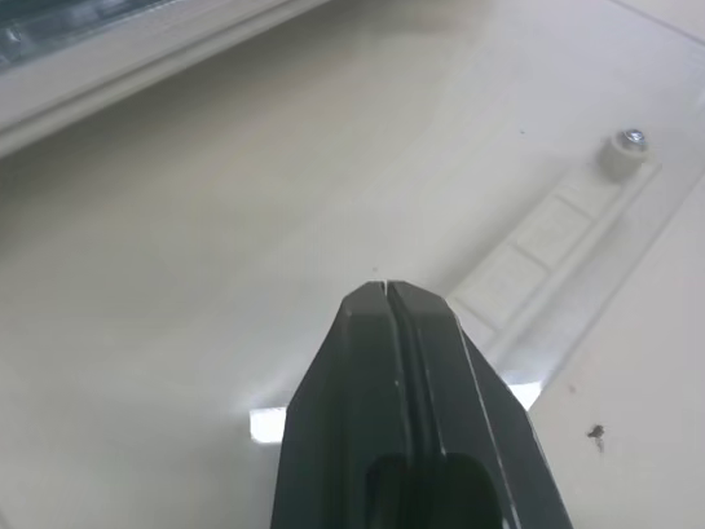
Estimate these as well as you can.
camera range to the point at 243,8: 14.2 centimetres
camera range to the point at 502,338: 12.7 centimetres
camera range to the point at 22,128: 12.0 centimetres
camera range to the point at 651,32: 23.9 centimetres
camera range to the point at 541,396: 12.4 centimetres
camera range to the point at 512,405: 6.6 centimetres
